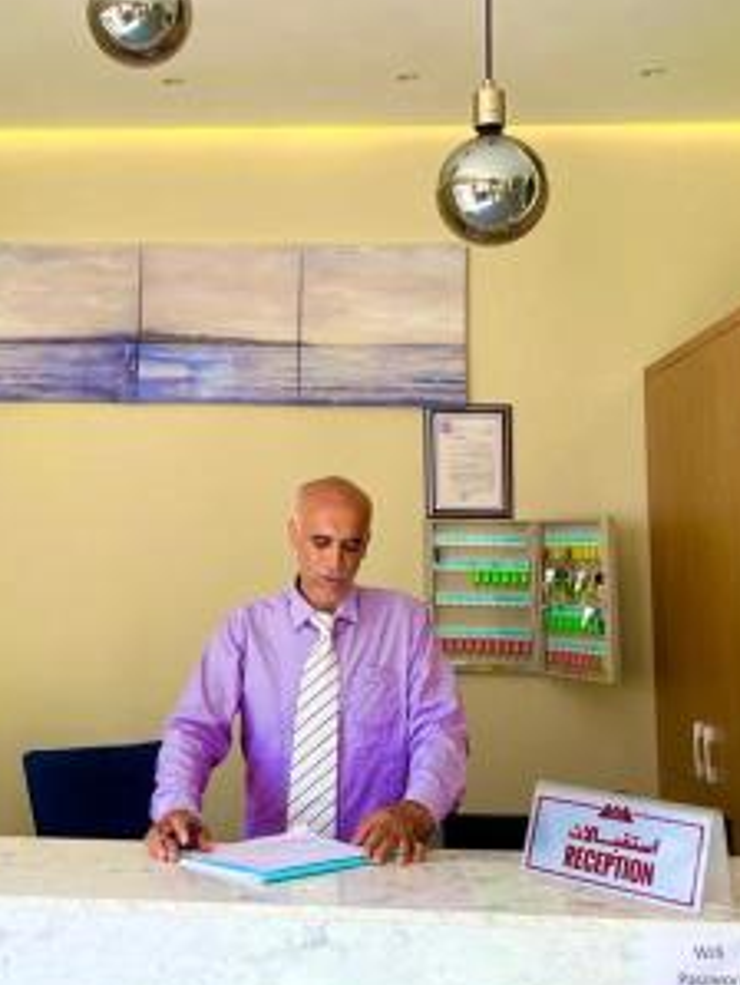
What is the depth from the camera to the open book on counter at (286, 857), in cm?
198.7
